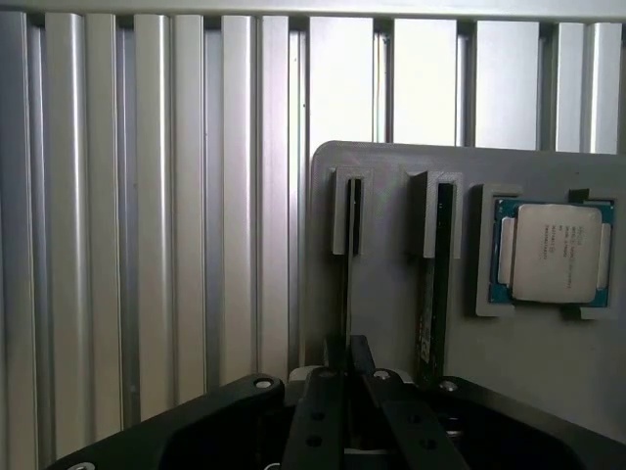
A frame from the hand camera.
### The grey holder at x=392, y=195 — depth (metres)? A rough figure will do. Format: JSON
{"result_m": 0.17}

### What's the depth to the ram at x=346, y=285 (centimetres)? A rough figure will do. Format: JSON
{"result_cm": 17}

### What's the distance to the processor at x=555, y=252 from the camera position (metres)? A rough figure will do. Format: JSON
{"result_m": 0.16}

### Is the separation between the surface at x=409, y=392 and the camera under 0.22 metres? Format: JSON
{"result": true}

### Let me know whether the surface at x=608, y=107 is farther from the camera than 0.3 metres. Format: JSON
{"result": false}

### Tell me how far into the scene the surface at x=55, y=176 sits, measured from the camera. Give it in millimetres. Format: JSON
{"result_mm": 178}

